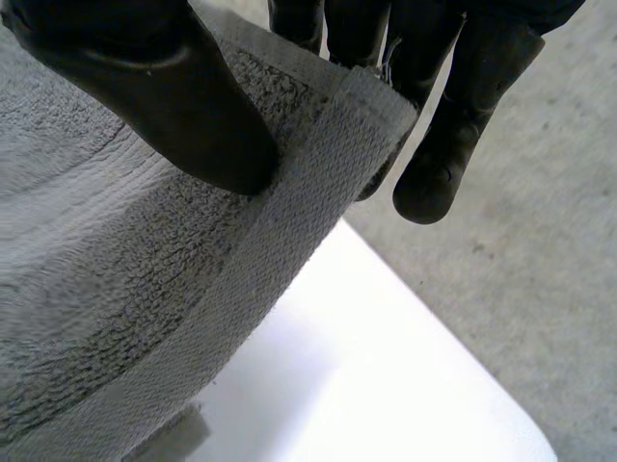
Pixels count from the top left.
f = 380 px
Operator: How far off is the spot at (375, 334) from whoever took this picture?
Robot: 0.423 metres.
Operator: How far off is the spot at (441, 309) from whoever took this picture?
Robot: 0.522 metres.
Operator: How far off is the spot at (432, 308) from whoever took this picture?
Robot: 0.528 metres.
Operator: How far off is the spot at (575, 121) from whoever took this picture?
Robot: 0.427 metres.
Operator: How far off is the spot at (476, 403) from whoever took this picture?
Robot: 0.446 metres.
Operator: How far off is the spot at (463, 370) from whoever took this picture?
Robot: 0.472 metres.
